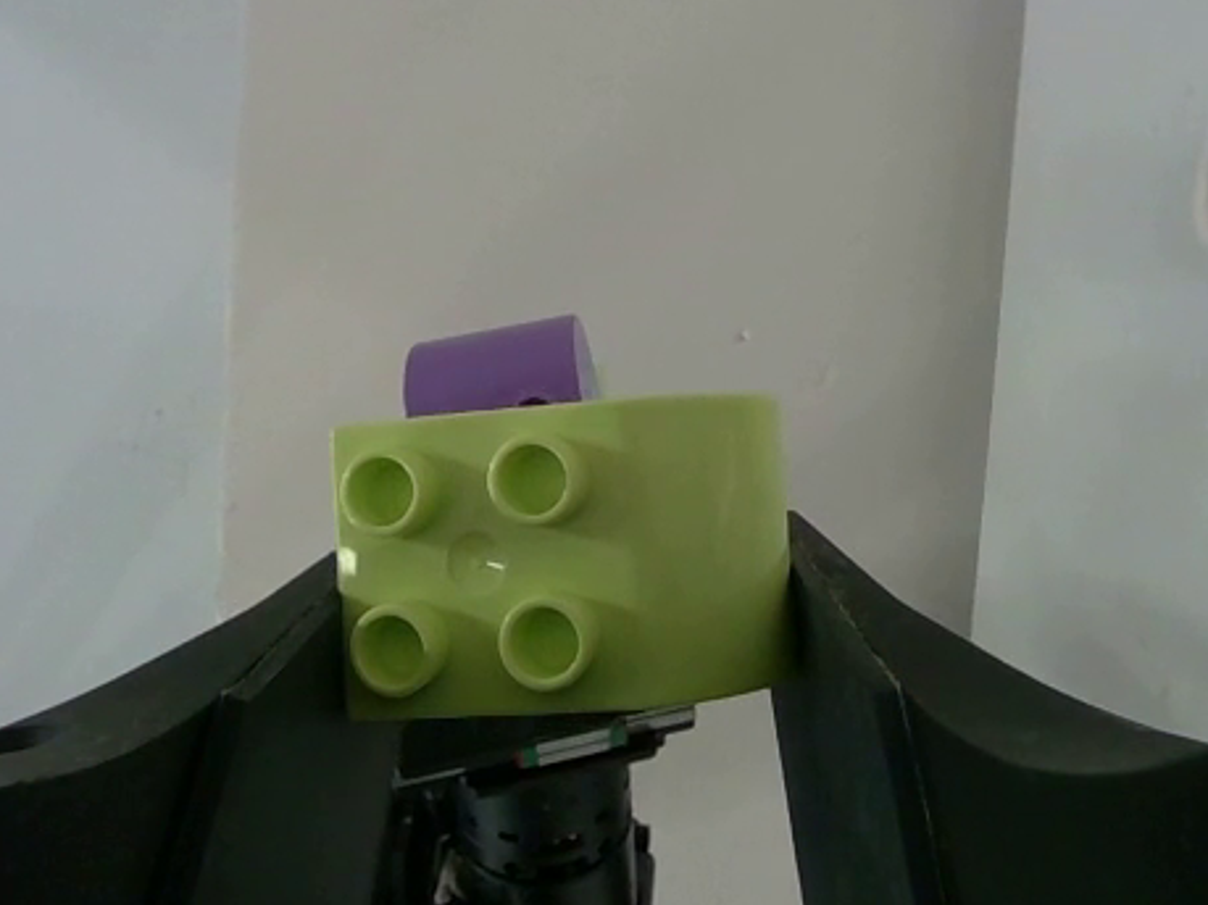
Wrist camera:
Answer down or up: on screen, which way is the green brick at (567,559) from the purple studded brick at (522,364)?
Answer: down
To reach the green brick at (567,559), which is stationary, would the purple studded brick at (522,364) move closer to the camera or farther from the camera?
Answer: closer
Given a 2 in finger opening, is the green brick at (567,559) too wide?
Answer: nope
